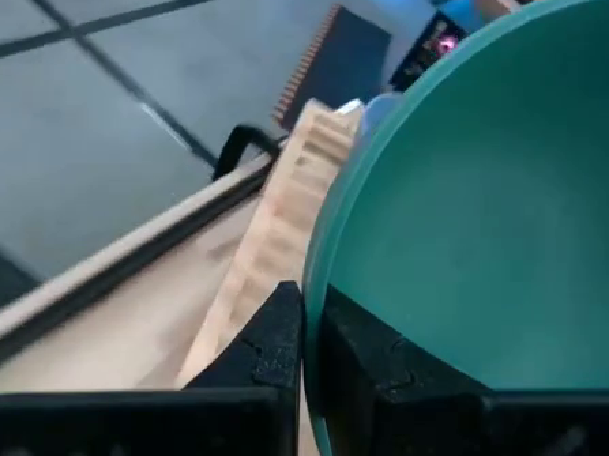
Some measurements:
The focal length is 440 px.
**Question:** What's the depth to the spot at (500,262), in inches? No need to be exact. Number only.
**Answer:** 5

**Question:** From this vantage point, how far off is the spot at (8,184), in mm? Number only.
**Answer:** 1345

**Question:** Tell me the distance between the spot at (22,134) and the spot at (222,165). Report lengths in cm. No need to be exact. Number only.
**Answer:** 122

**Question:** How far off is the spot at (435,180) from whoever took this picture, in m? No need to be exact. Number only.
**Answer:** 0.12

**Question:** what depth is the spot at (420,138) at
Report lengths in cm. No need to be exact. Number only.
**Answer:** 11

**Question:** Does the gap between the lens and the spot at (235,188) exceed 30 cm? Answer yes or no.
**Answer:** yes

